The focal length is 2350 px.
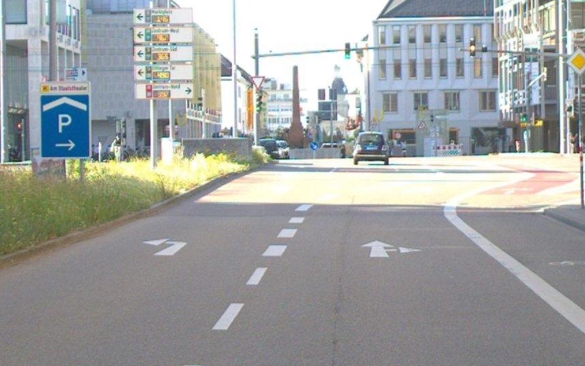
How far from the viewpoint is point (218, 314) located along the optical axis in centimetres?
2029

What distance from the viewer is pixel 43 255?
2849 cm

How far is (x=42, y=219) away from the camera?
1187 inches

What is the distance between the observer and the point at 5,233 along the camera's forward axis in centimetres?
2666
